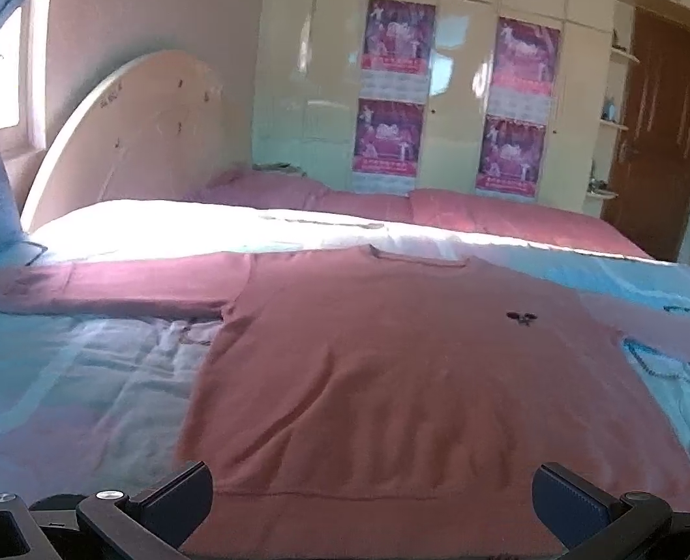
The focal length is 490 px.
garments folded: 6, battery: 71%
Along the viewing direction, how far away is the spot at x=403, y=345 in m?
0.56
For this image, is the spot at x=353, y=37 less than 1 m away from the camera? Return a boolean.
False
Find the distance between the long-sleeved pink knit sweater at x=414, y=381 and the camera. [m]
0.50
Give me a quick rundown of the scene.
A pinkish long-sleeved top is spread out flat on a bed with a light blue cover, with two dark gripper fingers at the bottom of the frame. Behind the bed are pale glossy cabinets with pink posters on them, and a brown door is off to the right. A curved headboard stands on the left, near a window edge.
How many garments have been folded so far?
6 garments have been folded.
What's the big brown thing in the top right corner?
It's a brown door.
How far does the camera sit from the spot at x=548, y=165 in m?
3.00
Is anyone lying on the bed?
No, there's nobody on the bed.
